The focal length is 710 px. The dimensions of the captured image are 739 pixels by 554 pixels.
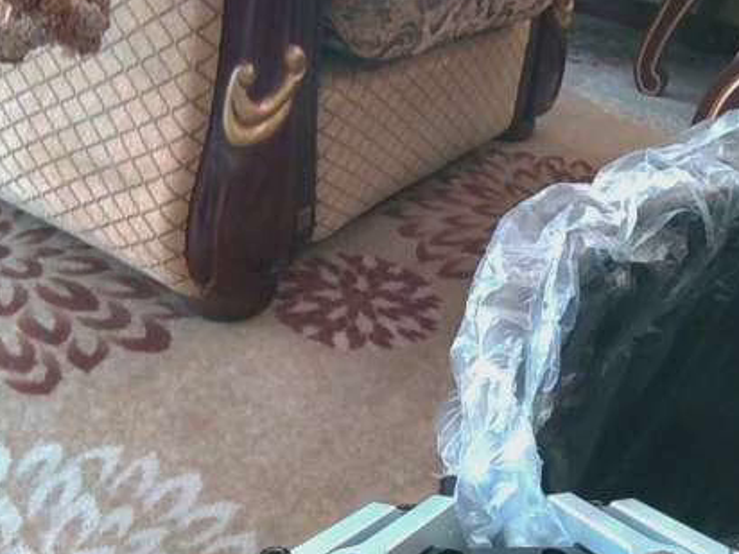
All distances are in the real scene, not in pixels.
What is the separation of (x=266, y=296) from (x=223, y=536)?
343mm

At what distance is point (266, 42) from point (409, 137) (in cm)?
37.7

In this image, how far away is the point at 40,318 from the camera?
33.42 inches

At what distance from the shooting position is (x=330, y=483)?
67.1cm

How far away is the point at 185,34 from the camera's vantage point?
27.27 inches

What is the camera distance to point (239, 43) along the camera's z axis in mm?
705

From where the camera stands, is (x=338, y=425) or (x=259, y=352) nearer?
(x=338, y=425)

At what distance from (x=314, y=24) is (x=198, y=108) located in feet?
0.507

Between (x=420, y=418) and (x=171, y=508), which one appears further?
(x=420, y=418)

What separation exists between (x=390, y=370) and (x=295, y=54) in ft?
1.168

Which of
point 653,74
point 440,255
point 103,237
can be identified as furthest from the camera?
point 653,74

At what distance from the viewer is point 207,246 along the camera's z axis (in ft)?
2.548

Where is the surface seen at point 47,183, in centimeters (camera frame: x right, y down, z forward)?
(-36.1, -10.4, 85.0)

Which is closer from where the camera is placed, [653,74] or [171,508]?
[171,508]

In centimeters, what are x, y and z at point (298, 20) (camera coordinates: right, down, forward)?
(-6.9, -25.6, 73.8)

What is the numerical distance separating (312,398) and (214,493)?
157 mm

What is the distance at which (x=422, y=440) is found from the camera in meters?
0.726

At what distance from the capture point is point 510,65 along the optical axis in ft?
4.129

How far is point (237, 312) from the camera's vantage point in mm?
866

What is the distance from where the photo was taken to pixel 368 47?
834 mm

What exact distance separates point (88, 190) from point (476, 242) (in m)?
0.546

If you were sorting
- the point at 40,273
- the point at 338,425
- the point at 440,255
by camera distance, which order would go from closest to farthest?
the point at 338,425 < the point at 40,273 < the point at 440,255

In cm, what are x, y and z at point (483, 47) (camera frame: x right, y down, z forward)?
(18.3, -36.5, 113.7)
